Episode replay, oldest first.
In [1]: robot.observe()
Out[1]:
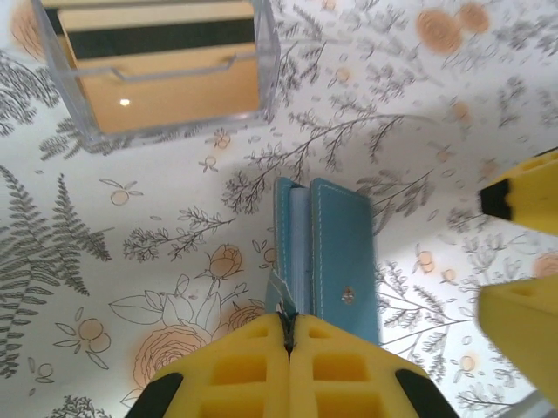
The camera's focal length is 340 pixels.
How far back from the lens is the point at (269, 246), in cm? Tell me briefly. About 19.3 centimeters from the camera.
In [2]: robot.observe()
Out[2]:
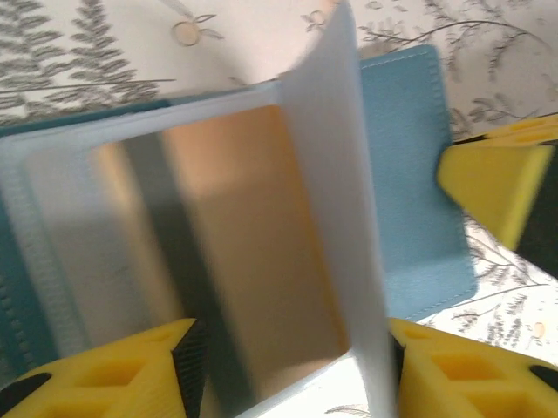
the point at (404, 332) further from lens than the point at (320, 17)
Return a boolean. false
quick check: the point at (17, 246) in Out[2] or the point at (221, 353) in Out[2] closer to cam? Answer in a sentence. The point at (17, 246) in Out[2] is closest.
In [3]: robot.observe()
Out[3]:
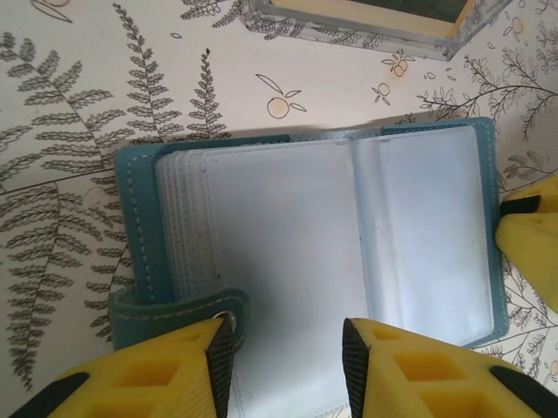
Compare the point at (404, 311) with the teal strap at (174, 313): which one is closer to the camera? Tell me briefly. The teal strap at (174, 313), it seems.
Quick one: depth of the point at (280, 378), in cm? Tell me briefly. 11.1 centimeters from the camera.
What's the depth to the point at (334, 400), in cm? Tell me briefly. Looks like 12.1 centimeters.
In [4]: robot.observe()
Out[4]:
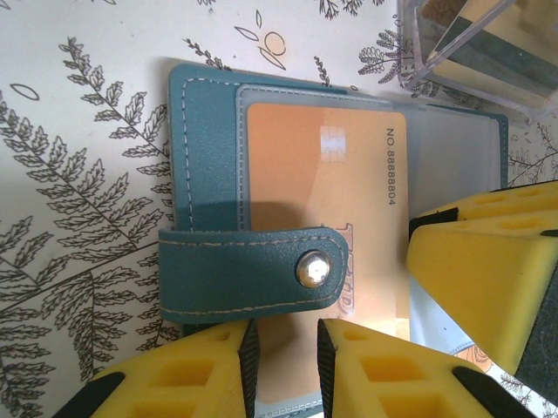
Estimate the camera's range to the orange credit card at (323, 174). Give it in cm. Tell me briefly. Somewhere near 10.0 centimeters.
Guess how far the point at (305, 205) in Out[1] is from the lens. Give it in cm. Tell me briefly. About 15.1 centimeters from the camera.
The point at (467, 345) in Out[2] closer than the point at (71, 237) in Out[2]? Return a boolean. true
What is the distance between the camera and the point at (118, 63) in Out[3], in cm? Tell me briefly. 10.1 centimeters, roughly.
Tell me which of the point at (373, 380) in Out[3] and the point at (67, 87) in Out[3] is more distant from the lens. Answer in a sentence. The farther one is the point at (67, 87) in Out[3].
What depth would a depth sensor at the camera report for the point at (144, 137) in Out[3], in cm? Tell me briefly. 10.4 centimeters or so.
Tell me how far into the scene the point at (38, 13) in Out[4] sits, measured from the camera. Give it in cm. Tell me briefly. Estimated at 7.5 centimeters.
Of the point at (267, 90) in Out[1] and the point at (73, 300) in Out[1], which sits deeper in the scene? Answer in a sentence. The point at (267, 90) in Out[1] sits farther back.
